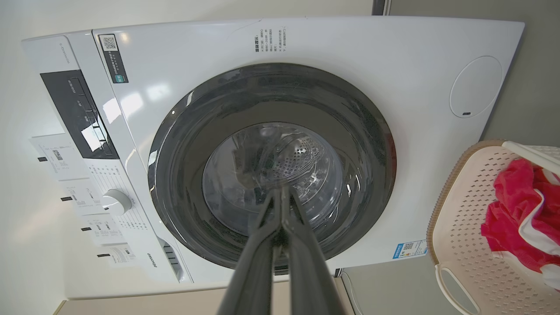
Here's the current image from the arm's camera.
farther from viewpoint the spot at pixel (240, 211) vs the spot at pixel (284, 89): the spot at pixel (240, 211)
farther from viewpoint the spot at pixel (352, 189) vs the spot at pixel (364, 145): the spot at pixel (352, 189)
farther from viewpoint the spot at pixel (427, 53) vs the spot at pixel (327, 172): the spot at pixel (327, 172)
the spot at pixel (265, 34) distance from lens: 31.6 centimetres
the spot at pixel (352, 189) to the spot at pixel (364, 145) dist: 11.0 centimetres
